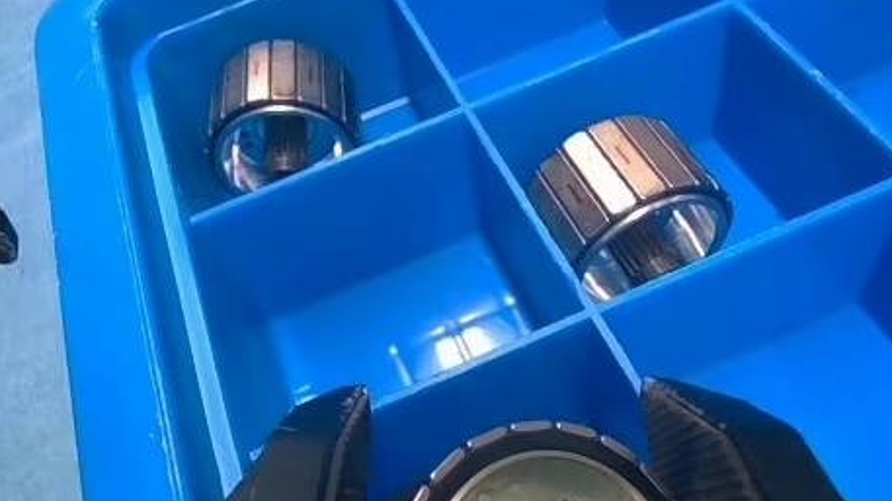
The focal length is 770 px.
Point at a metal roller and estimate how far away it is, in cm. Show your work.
Location: (283, 96)
Edges: (211, 133), (347, 79)
Size in the image = √((347 - 211)² + (133 - 79)²) = 146 px
Actual size ≈ 3.3 cm
Distance from the camera = focal length · actual size / size in the image = 770 · 3.3 / 146 = 17.4 cm
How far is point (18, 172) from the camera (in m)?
0.220
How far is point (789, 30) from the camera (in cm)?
15.7
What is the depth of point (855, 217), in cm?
12.4
